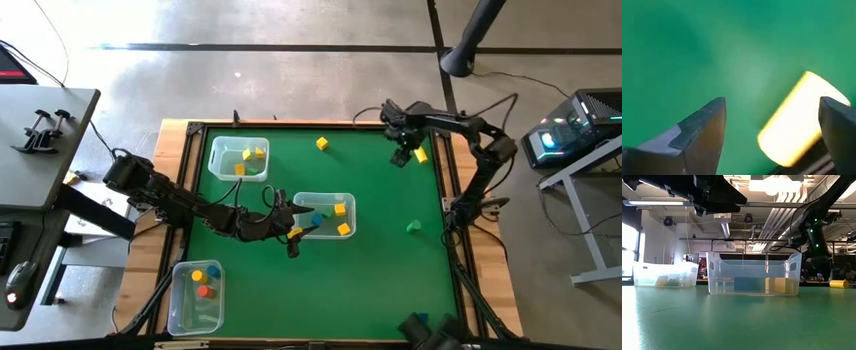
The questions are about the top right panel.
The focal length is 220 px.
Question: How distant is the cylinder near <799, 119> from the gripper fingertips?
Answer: It's 6.9 centimeters.

